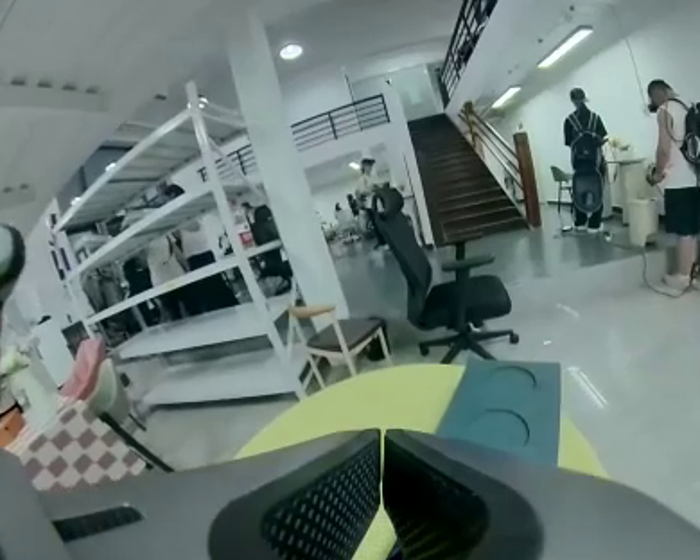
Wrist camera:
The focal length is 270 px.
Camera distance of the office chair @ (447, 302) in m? 1.34m.
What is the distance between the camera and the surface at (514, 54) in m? The surface at (514, 54) sits about 2.58m away.
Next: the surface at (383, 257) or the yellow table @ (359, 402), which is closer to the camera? The yellow table @ (359, 402) is nearer.
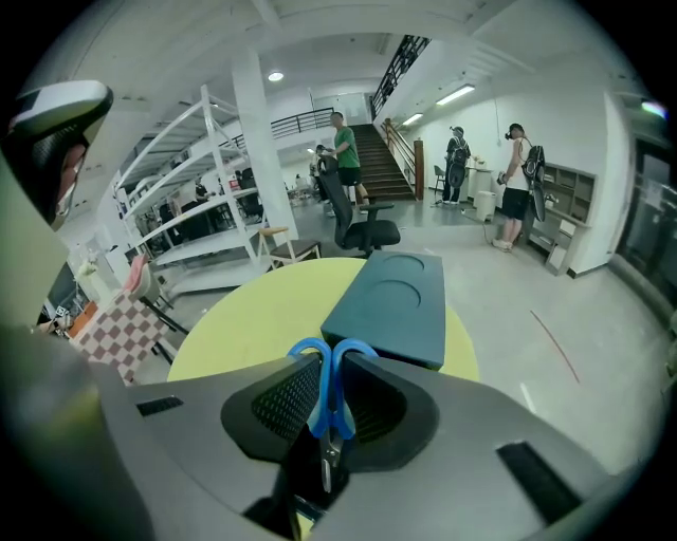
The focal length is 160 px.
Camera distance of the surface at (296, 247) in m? 1.36m.
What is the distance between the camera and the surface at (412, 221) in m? The surface at (412, 221) sits about 1.85m away.
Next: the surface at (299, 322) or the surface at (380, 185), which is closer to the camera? The surface at (299, 322) is nearer.
